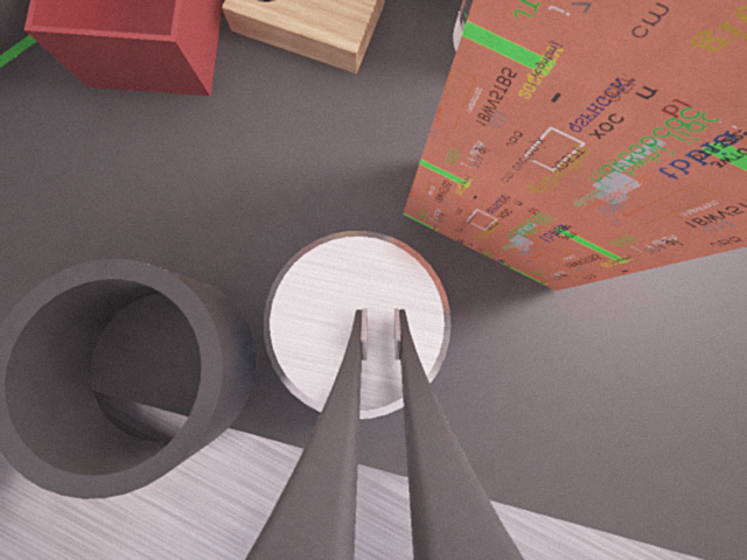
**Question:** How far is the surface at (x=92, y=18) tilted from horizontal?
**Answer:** 90°

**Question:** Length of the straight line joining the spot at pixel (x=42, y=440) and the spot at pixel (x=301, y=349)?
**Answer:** 10.8 centimetres

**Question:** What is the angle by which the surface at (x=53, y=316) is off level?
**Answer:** 90°

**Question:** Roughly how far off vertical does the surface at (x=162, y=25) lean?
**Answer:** 90°

